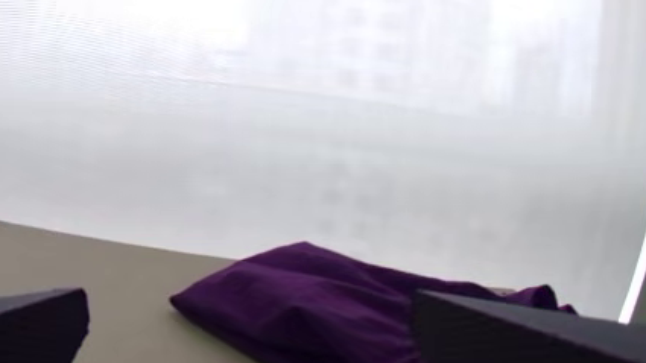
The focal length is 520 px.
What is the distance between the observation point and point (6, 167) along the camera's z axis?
0.607m

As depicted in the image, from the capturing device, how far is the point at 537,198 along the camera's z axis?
2.214 feet

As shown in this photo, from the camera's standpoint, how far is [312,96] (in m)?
0.621

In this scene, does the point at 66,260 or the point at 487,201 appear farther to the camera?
the point at 487,201

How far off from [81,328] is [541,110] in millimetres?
662

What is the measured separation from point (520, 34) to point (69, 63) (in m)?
0.576

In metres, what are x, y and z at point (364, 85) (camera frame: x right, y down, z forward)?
(0.051, -0.115, 0.623)

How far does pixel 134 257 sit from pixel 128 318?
13.4 cm

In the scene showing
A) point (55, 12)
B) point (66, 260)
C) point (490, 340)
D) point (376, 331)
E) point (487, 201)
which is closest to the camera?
point (490, 340)

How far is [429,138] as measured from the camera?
0.644m

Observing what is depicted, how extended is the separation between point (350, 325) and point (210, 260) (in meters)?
0.251

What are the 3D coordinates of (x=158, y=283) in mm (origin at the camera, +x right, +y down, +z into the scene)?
(-152, 97, 467)

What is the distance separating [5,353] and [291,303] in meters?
0.298

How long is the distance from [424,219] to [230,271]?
12.52 inches

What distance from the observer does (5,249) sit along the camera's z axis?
0.464 metres

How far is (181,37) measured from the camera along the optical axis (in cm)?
59.2

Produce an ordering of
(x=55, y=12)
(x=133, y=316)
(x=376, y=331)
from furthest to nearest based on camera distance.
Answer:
(x=55, y=12) > (x=133, y=316) > (x=376, y=331)

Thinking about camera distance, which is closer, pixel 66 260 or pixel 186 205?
pixel 66 260

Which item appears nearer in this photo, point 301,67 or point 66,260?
point 66,260

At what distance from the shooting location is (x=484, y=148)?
0.653 metres

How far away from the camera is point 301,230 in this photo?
25.78 inches

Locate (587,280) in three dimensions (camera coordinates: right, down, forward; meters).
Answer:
(0.405, 0.148, 0.711)

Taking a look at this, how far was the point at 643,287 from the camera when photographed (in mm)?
693
